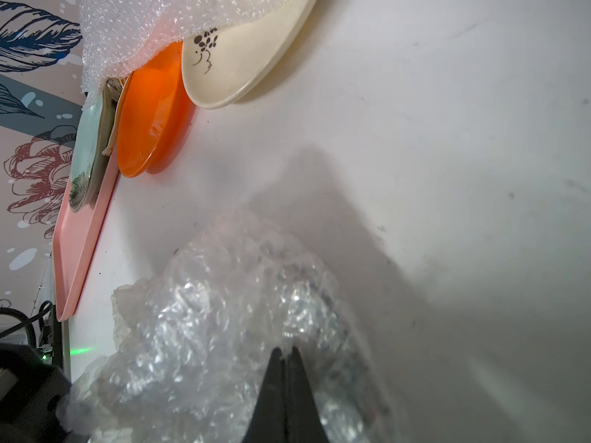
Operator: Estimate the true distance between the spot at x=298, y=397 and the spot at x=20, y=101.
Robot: 26.5 inches
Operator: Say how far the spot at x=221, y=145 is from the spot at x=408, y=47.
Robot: Looks like 4.9 inches.
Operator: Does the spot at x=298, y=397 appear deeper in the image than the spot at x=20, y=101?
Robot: nope
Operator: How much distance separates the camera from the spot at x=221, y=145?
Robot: About 6.9 inches from the camera.
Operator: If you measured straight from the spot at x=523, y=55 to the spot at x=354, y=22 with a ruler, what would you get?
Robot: Roughly 2.8 inches.
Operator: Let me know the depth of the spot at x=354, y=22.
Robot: The depth is 4.7 inches.
